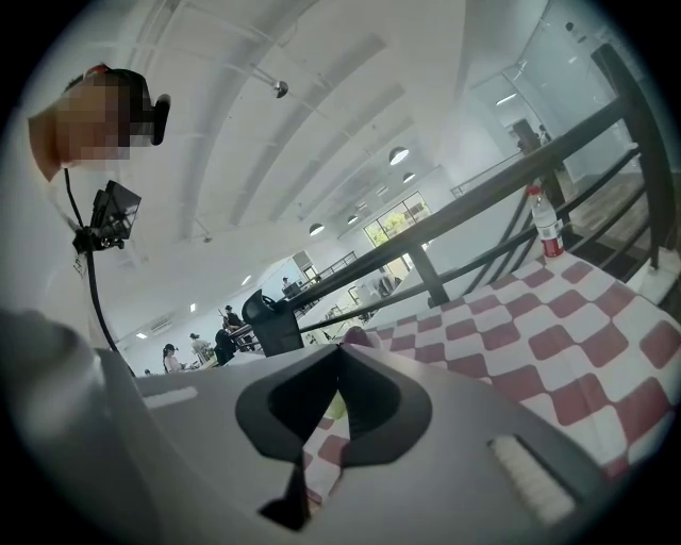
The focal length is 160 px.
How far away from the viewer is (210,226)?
3.94 metres

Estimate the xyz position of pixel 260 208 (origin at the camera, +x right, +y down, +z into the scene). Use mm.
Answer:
(-2601, -2013, 4739)

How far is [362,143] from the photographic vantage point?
4208 millimetres

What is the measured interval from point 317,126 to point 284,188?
85.91 inches

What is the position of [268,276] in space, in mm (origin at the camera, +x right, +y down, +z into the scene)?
(-2863, 251, 6133)

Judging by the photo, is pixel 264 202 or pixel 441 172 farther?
pixel 441 172

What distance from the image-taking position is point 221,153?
2407 mm

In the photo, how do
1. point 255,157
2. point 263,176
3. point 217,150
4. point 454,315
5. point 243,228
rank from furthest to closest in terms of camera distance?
point 243,228, point 263,176, point 255,157, point 217,150, point 454,315

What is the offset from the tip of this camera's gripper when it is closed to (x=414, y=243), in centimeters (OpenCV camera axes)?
(30.4, -16.0, 50.1)

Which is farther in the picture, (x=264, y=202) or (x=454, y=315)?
(x=264, y=202)

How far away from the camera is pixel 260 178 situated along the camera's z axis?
359.6cm

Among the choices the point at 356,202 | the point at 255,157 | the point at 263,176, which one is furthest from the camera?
the point at 356,202

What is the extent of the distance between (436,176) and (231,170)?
22.848 feet

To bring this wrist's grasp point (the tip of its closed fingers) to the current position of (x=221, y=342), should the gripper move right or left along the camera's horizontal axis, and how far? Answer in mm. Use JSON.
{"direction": "left", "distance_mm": 1925}

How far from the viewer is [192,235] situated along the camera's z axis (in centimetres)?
358.4

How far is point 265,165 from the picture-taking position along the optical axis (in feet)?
11.10

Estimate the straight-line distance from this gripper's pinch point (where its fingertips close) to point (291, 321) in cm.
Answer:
86.5

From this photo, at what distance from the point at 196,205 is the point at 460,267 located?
4.71 m

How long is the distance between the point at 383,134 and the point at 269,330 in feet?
19.47

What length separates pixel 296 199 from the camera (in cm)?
530.9

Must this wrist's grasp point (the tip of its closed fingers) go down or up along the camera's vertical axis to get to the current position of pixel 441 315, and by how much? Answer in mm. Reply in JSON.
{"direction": "down", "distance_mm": 109}

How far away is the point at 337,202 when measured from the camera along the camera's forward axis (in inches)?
263.11

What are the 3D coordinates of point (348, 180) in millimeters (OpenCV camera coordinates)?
(324, -3500, 5814)

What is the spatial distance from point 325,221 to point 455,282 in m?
5.99

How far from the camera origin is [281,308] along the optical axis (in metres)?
0.91

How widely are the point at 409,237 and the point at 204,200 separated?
183.79 inches

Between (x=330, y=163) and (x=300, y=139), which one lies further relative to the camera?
(x=330, y=163)
